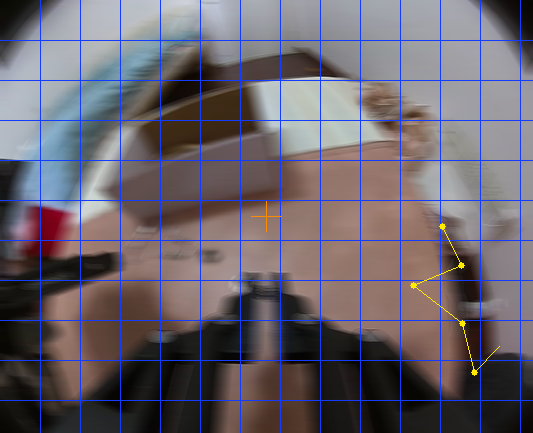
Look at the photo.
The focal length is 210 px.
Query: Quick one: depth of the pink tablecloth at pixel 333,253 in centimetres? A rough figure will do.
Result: 17 cm
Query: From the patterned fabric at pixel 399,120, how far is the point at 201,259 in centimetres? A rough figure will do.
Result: 75 cm
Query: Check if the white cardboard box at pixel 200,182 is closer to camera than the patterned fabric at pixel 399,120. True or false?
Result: true
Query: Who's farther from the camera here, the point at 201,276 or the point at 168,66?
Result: the point at 168,66
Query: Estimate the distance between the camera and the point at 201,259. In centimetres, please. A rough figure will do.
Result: 18 cm
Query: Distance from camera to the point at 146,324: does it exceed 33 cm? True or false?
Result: false
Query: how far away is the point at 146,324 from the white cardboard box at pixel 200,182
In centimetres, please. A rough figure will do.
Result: 15 cm
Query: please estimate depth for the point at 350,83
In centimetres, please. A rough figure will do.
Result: 34 cm
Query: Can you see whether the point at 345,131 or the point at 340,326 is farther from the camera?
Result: the point at 345,131
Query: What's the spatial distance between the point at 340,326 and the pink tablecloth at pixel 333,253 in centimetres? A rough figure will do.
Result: 6 cm
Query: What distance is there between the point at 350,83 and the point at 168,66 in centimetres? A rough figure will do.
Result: 107 cm
